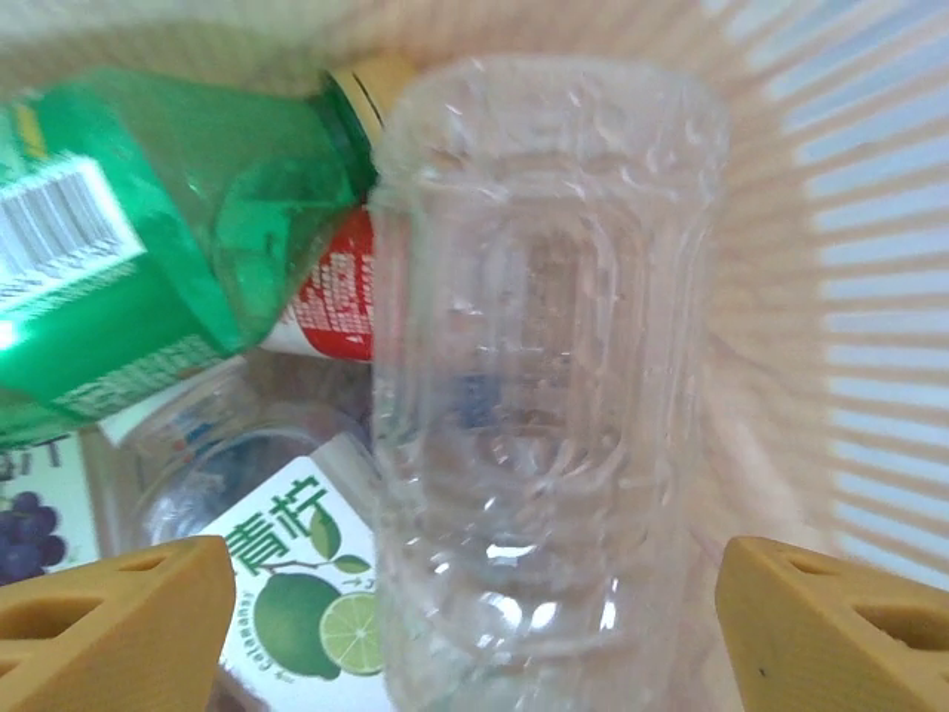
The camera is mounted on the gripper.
In the camera view, is neither 'the gripper is right of the green bottle near (172, 206)' nor 'the green bottle near (172, 206) is left of the gripper' false?
Yes.
If the camera were level and pointing due south, would the green bottle near (172, 206) be toward the west or east?
East.
